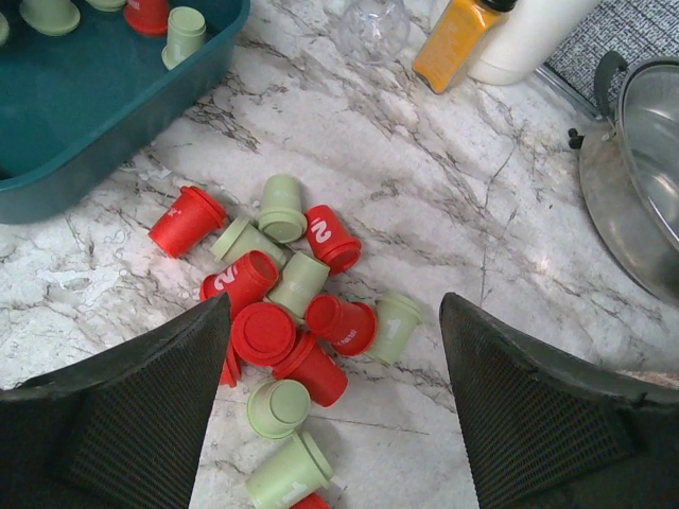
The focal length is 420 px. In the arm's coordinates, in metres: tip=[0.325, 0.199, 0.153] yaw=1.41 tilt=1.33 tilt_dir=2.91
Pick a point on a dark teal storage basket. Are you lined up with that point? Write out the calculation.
Dark teal storage basket: pixel (88, 94)
Spot straight below the gripper: (280, 361)
Offset right in the picture ≈ -0.147 m
Offset up in the picture ≈ 0.184 m
Picture right, in the arm's axes = (cos(yaw), sin(yaw)) = (cos(1.41), sin(1.41)) = (0.160, 0.987)
Picture up, in the arm's axes = (-sin(yaw), cos(yaw)) = (-0.987, 0.160)
Move = offset right × picture right + offset up × picture up = -0.147 × (0.160, 0.987) + 0.184 × (-0.987, 0.160) = (-0.205, -0.116) m
Target = tip + move = (0.325, 0.199) + (-0.205, -0.116) = (0.120, 0.083) m
Distance to move = √((-0.205)² + (-0.116)²) = 0.236 m
Lined up (within 0.02 m)? 0.236 ≥ 0.02, so no
